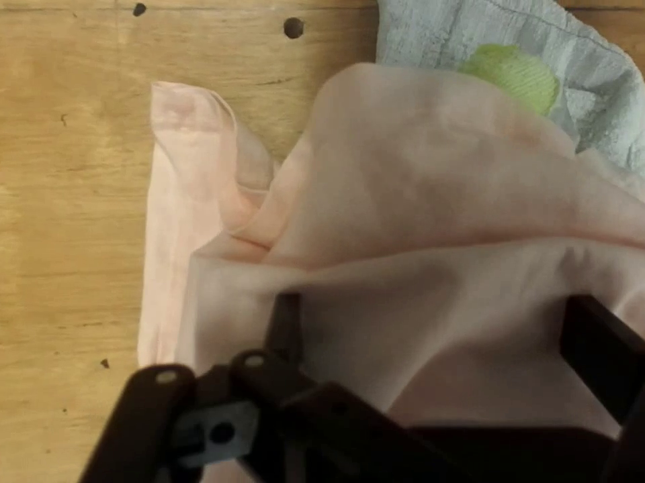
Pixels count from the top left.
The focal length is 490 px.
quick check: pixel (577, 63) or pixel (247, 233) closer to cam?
It looks like pixel (247, 233) is nearer.
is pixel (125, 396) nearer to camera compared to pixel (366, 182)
Yes
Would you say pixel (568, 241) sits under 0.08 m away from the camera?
No
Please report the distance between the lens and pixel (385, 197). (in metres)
It's 0.160 m away.
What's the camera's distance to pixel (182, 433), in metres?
Roughly 0.102 m.
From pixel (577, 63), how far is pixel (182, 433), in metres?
Best guess: 0.236 m.
